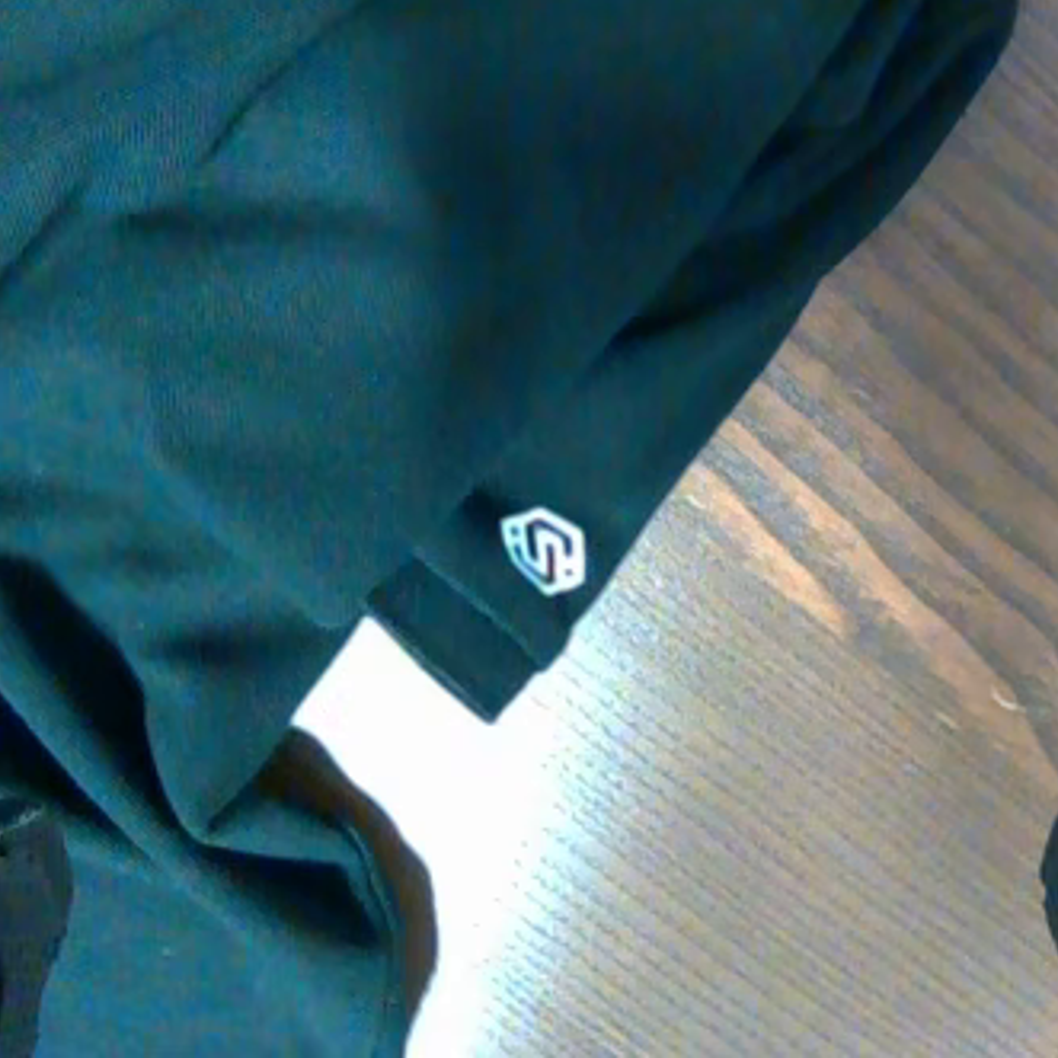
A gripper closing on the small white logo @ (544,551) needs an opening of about 1.7 centimetres.
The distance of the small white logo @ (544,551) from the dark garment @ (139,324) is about 8.5 centimetres.
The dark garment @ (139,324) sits 18.0 centimetres from the camera.
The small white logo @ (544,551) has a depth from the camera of 20.5 centimetres.
